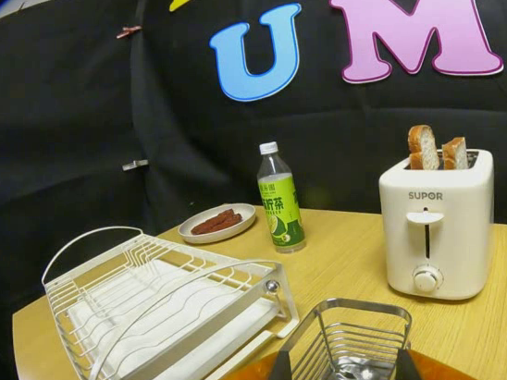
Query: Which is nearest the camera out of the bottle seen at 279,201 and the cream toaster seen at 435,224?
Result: cream toaster
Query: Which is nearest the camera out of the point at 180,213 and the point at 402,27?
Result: point at 402,27
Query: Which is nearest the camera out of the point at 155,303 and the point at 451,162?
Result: point at 451,162
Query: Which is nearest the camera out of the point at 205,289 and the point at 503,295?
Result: point at 503,295
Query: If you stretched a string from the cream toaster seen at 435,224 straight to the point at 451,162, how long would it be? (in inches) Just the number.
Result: 3.8
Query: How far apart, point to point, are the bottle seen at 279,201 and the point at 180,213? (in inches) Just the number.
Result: 30.9
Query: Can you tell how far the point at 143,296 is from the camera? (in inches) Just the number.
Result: 17.9
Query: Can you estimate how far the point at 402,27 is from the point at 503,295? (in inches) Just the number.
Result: 23.8
